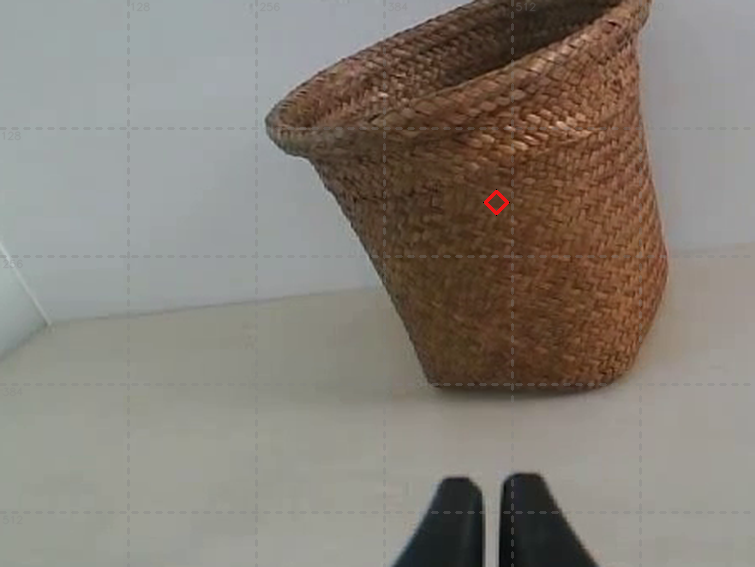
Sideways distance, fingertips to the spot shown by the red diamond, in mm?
right: 7 mm
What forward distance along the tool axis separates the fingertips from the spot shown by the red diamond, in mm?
378 mm
